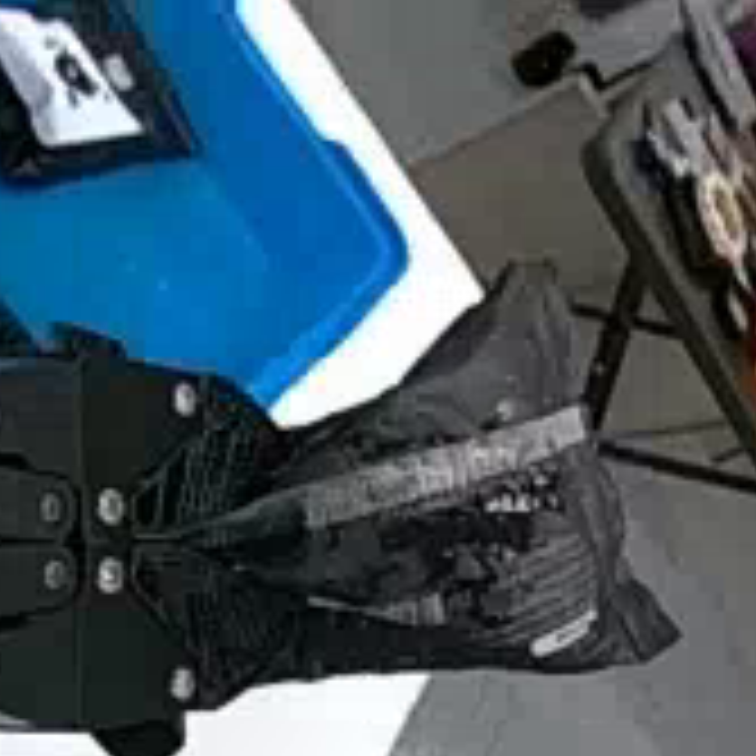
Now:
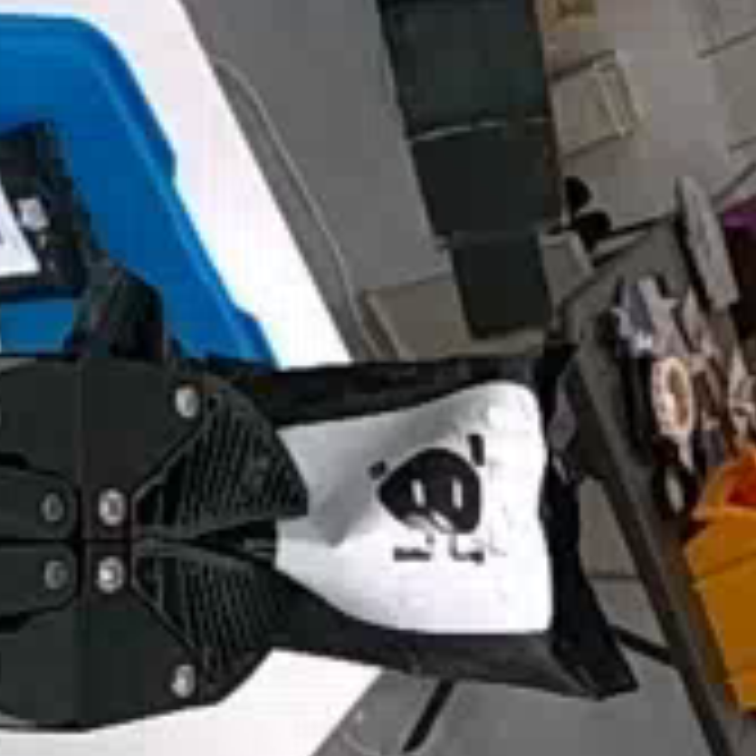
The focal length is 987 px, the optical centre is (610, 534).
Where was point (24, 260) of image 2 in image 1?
[128, 119]
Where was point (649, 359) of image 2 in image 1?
[691, 179]
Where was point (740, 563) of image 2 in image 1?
out of view
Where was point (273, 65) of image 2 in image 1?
out of view
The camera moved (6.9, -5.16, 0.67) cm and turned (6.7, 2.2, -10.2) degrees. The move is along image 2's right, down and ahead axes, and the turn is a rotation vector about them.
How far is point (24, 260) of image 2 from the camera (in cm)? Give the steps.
Match in image 1: (128, 119)
Lens distortion: small
With the camera's turn undone = (128, 119) rotated by (-6.7, -2.2, 10.2) degrees = (173, 164)
Disparity in x = 173 - 24 = 149 px
Pixels from centre = 173 - 610 = -437 px
Depth = (focal length * move right - pixels from centre * move ahead) / disparity = (987 * 6.9 - (-437) * 0.67) / 149 = (6810.3 - (-292.79)) / 149 = 7103.09 / 149 = 47.7 cm
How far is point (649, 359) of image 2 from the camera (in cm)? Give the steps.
Match in image 1: (691, 179)
Lens distortion: small
With the camera's turn undone = (691, 179) rotated by (-6.7, -2.2, 10.2) degrees = (700, 321)
Disparity in x = 700 - 649 = 51 px
Pixels from centre = 700 - 610 = 90 px
Depth = (focal length * move right - pixels from centre * move ahead) / disparity = (987 * 6.9 - 90 * 0.67) / 51 = (6810.3 - 60.3) / 51 = 6750 / 51 = 132.4 cm
